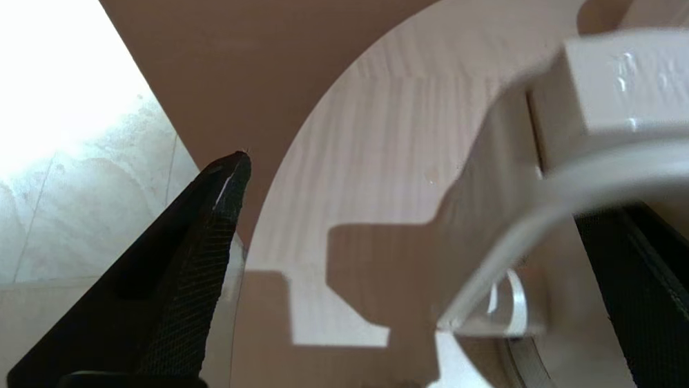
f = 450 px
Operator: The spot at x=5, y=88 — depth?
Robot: 134.2 centimeters
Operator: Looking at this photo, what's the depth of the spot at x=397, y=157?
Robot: 29.5 centimeters
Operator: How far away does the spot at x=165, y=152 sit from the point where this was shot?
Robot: 123.6 centimeters
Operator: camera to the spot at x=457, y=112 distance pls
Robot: 30.9 centimeters
